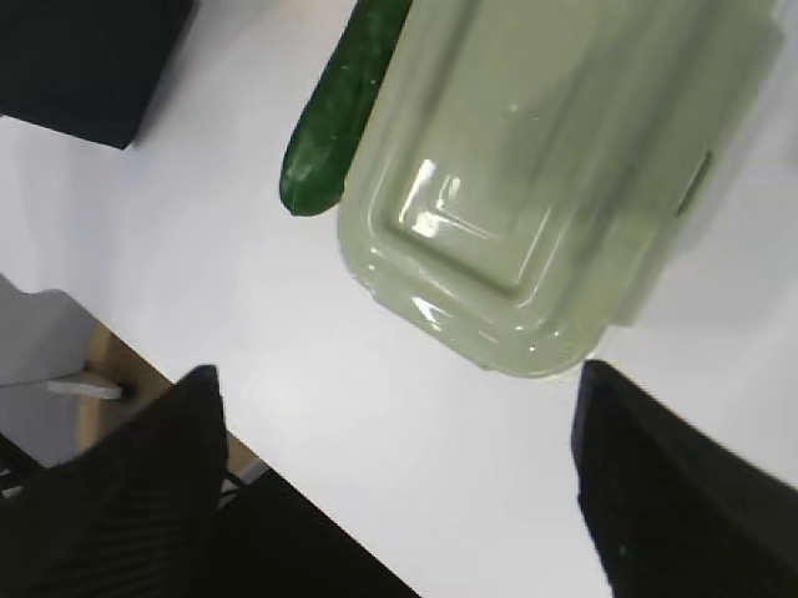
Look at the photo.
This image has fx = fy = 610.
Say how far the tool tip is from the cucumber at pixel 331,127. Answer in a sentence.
I estimate 15.4 centimeters.
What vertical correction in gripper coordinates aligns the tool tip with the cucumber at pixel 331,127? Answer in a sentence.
Go 2.6 centimeters up.
